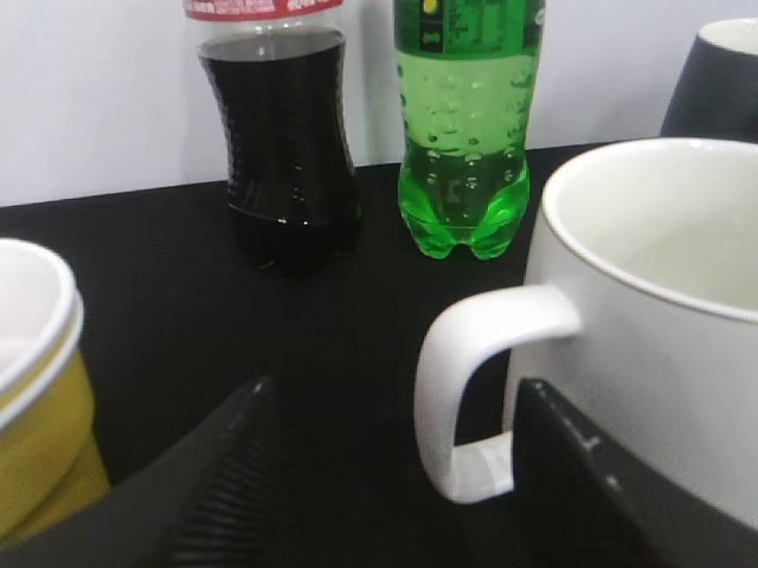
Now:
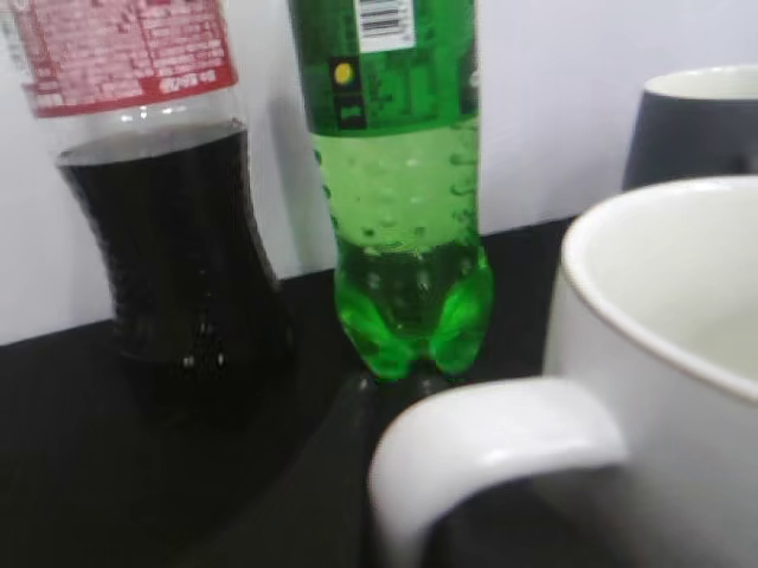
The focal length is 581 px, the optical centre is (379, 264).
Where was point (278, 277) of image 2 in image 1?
[355, 164]
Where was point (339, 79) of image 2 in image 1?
[426, 9]
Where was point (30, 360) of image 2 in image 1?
[153, 206]
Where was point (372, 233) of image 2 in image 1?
[435, 139]
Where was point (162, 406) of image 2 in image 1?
[259, 253]
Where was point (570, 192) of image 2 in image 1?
[624, 117]
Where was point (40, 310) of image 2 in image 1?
[161, 167]
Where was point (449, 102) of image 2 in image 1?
[514, 36]
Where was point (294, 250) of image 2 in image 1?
[368, 142]
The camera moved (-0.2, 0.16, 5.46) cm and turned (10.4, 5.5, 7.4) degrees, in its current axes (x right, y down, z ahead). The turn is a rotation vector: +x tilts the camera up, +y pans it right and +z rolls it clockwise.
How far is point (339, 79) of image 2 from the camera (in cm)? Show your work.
In image 1: (426, 9)
Lens distortion: small
Without the rotation = (426, 9) rotated by (-10.4, -5.5, -7.4) degrees = (344, 126)
Disparity in y = 126 - 79 = 47 px
Pixels from centre = 126 - 264 = -138 px
Depth = (focal length * move down - pixels from centre * move ahead) / disparity = (581 * 0.16 - (-138) * 5.46) / 47 = (92.96 - (-753.48)) / 47 = 846.44 / 47 = 18.0 cm
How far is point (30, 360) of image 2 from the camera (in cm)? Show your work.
In image 1: (153, 206)
Lens distortion: small
Without the rotation = (153, 206) rotated by (-10.4, -5.5, -7.4) degrees = (86, 346)
Disparity in x = 86 - 30 = 56 px
Pixels from centre = 86 - 379 = -293 px
Depth = (focal length * move right - pixels from centre * move ahead) / disparity = (581 * (-0.2) - (-293) * 5.46) / 56 = (-116.2 - (-1599.78)) / 56 = 1483.58 / 56 = 26.5 cm
